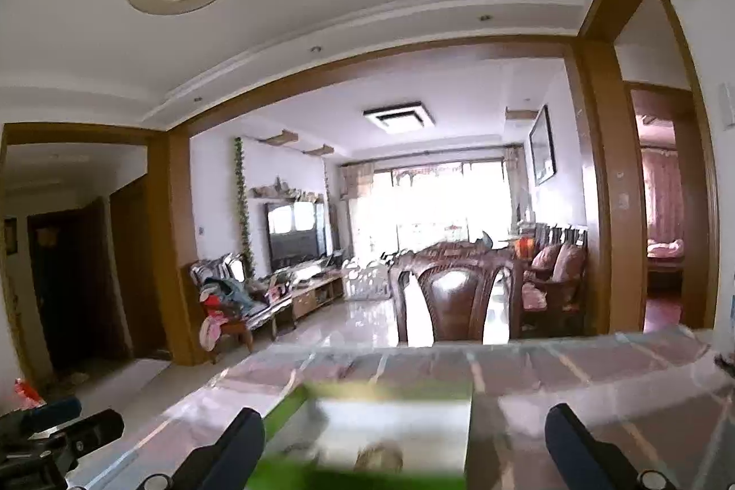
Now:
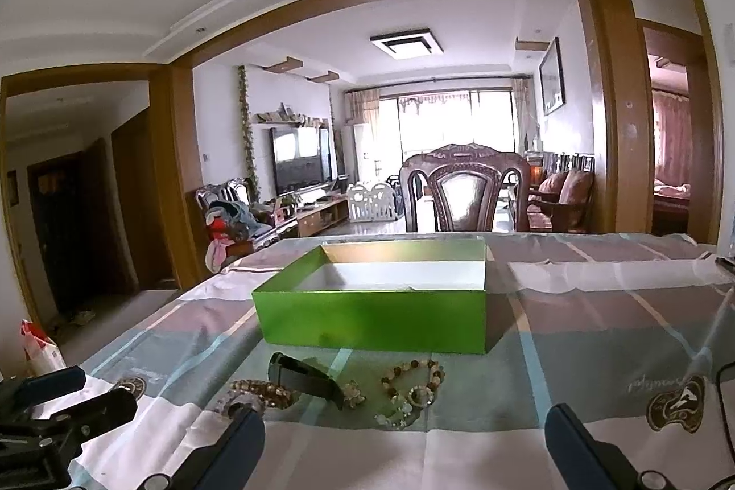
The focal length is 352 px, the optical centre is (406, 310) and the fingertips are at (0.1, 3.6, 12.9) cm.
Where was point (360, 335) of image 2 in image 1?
out of view
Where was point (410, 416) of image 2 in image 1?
out of view
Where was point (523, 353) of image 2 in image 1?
out of view
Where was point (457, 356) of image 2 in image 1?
out of view
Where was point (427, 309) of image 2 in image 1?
[406, 489]
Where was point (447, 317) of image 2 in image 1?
out of view
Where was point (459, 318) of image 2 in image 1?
out of view
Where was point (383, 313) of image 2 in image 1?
out of view
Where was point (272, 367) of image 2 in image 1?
out of view
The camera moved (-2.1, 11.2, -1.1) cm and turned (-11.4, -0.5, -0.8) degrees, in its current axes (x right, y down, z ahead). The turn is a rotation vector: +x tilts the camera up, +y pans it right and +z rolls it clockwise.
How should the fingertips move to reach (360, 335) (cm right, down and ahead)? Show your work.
In image 1: out of view, so can't triangulate
Depth by eye: about 38.6 cm
Right of the camera = (x - centre x) * depth / focal length = (360 - 406) * 38.6 / 352 = -5.0 cm
Down from the camera = (y - centre y) * depth / focal length = (335 - 310) * 38.6 / 352 = 2.7 cm
Offset = (right, down, depth) - fingertips = (-5.0, 2.7, 38.6) - (0.1, 3.6, 12.9) = (-5.1, -0.9, 25.7) cm
Would the fingertips close on that exact spot? no
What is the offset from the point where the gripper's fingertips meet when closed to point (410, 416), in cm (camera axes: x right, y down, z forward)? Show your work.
In image 1: out of view, so can't triangulate
Depth by eye: about 29.2 cm
Right of the camera: about 0.3 cm
Down from the camera: about 9.1 cm
Offset = (right, down, depth) - fingertips = (0.3, 9.1, 29.2) - (0.1, 3.6, 12.9) = (0.2, 5.5, 16.3) cm
Would the fingertips close on that exact spot? no
